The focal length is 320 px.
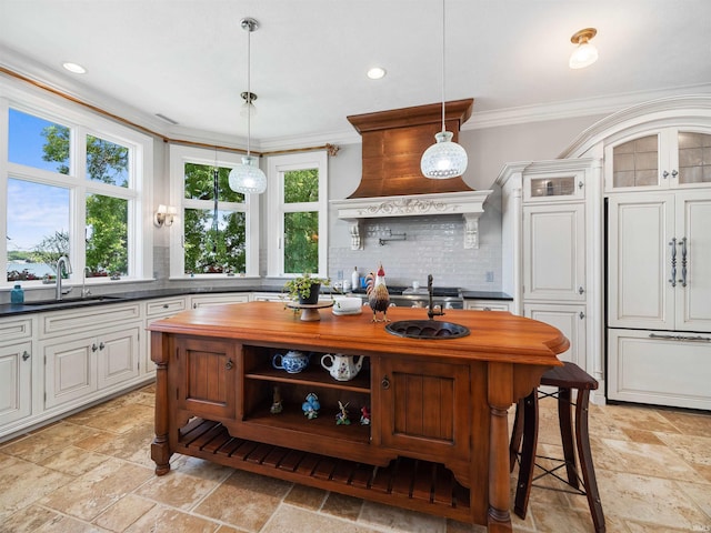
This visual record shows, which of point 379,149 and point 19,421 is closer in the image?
point 19,421

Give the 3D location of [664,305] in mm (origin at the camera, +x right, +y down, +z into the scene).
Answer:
(2616, 333, 2695)

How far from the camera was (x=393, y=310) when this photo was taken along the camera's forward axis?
7.23 ft

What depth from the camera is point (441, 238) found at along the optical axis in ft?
12.8

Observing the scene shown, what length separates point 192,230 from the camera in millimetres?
4348

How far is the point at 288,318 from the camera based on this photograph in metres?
1.95

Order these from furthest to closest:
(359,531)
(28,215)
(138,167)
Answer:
(138,167), (28,215), (359,531)

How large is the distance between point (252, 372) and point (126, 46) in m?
2.83

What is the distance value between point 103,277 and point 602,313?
5.06 m

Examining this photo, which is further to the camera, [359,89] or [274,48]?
[359,89]

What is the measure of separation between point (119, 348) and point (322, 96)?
10.4ft

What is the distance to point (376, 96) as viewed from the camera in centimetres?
335

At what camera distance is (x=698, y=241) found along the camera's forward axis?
261cm

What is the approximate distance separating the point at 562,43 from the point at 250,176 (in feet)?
8.81

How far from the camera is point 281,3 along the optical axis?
2158mm

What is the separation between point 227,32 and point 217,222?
2528 millimetres

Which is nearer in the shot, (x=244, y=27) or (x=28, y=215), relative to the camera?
(x=244, y=27)

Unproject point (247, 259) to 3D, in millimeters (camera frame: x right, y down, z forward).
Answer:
(-1549, -103, 4559)

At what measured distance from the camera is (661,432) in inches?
92.9

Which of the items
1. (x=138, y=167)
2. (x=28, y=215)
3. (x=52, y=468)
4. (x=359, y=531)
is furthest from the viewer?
(x=138, y=167)

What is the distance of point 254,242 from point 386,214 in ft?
6.75

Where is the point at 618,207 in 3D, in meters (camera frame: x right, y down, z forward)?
(2.30, -0.52, 2.79)

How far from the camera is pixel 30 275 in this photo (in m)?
2.92
